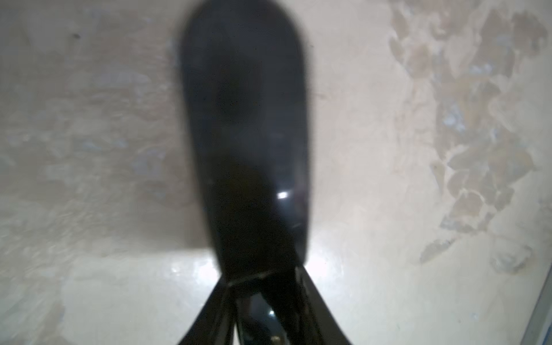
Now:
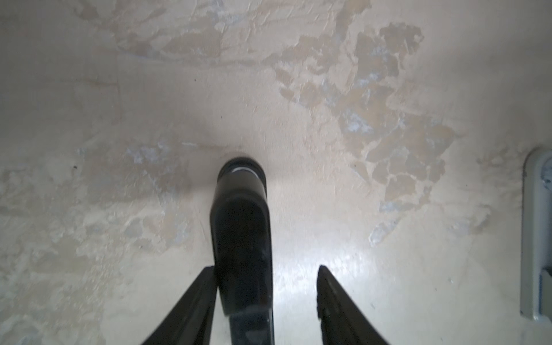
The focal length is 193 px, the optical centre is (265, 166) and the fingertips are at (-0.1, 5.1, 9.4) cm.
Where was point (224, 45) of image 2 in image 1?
out of view
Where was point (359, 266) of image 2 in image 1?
[402, 281]
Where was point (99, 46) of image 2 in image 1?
out of view
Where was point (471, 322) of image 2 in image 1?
out of view
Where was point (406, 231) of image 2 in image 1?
[455, 255]
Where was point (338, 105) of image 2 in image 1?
[443, 88]
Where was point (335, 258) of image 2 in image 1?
[381, 267]
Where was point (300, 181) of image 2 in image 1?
[374, 166]
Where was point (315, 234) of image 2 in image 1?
[370, 233]
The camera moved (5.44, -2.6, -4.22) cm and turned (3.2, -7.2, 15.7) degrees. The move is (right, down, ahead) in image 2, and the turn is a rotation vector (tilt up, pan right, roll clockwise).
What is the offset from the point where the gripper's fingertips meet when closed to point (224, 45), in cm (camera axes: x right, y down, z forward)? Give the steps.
Match in image 1: out of view, so can't triangulate
Estimated depth ≈ 14.3 cm
Right of the camera ≈ -3.0 cm
Down from the camera ≈ -8.4 cm
Offset = (right, down, depth) − fingertips = (-3.0, -8.4, 14.3) − (-0.1, 5.1, 9.4) = (-2.9, -13.5, 4.9) cm
Would the fingertips close on that exact spot? no
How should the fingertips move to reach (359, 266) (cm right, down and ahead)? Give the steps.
Match in image 1: (402, 281)
Lens distortion: small
With the camera's turn undone = (402, 281) rotated by (-3.2, 7.2, -15.7) degrees = (481, 259)
Parallax in x = 481 − 359 = 122 px
Pixels from centre = 481 − 265 = 216 px
Depth = (focal length × move right − pixels from centre × move ahead) / parallax = (193 × 5.44 − 216 × (-4.22)) / 122 = (1049.92 − (-911.52)) / 122 = 1961.44 / 122 = 16.1 cm
Right of the camera ≈ 8.0 cm
Down from the camera ≈ 7.8 cm
Offset = (right, down, depth) − fingertips = (8.0, 7.8, 16.1) − (-0.1, 5.1, 9.4) = (8.1, 2.7, 6.7) cm
Would the fingertips close on that exact spot? no
